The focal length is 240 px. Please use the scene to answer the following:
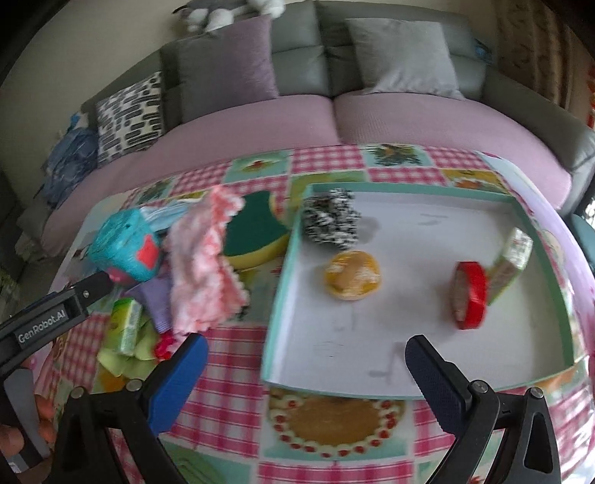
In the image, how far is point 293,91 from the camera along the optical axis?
0.819m

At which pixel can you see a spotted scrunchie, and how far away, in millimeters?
(331, 223), 236 millimeters

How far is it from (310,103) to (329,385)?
0.786 metres

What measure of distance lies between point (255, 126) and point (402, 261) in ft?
1.729

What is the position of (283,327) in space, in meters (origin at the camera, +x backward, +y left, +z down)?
(-0.198, 0.013, 0.075)

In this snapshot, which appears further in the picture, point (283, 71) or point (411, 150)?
point (283, 71)

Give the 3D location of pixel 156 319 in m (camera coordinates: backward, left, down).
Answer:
(-0.190, 0.136, 0.070)

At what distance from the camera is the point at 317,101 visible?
29.10 inches

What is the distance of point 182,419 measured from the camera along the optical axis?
0.154m

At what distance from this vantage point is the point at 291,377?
17.1 centimetres

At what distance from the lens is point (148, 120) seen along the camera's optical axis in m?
0.806

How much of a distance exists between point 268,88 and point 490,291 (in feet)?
2.896

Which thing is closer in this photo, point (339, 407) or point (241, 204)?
point (339, 407)

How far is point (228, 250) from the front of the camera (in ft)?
0.798

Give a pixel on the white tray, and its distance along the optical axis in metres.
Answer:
(416, 241), 0.235 metres

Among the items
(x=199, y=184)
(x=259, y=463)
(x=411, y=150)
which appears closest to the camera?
(x=259, y=463)

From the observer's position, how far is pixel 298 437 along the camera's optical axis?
13.7 centimetres

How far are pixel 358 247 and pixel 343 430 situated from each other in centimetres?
17.7

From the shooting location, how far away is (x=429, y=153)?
360mm

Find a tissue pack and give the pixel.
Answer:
(510, 260)
